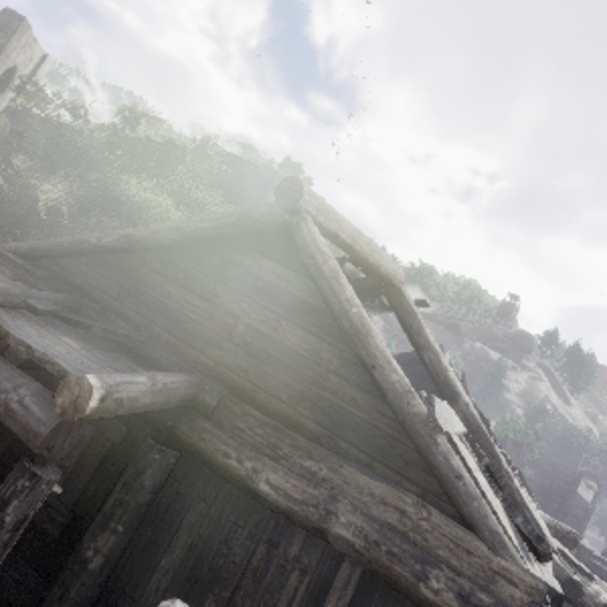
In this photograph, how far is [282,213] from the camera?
8.56 meters

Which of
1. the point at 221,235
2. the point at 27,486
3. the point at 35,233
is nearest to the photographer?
the point at 27,486

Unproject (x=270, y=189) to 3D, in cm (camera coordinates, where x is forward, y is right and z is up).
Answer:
(3499, -183, 641)

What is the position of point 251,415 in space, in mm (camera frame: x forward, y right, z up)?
(8441, -639, -1312)

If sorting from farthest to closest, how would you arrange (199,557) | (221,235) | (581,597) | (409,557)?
1. (581,597)
2. (221,235)
3. (199,557)
4. (409,557)

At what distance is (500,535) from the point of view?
7.42 metres

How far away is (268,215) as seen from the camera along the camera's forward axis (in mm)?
8632

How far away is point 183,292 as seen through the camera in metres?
9.12

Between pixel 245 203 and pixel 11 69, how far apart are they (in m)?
16.0

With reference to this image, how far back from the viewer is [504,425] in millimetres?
48045

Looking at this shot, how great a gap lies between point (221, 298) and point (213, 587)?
10.9 ft

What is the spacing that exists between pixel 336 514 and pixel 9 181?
1924 centimetres

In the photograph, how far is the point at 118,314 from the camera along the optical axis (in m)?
9.42

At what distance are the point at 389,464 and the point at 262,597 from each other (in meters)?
1.95

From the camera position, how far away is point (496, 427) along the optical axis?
47.9m

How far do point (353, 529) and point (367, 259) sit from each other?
4774mm

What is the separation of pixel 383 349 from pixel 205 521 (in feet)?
9.48

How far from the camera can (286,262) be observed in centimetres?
868

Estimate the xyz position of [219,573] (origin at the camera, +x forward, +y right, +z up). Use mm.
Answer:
(7921, -933, -2904)

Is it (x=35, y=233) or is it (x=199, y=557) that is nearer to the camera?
(x=199, y=557)

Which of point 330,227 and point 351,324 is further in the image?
point 330,227

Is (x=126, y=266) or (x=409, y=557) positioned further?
(x=126, y=266)

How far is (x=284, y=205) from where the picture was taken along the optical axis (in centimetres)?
850
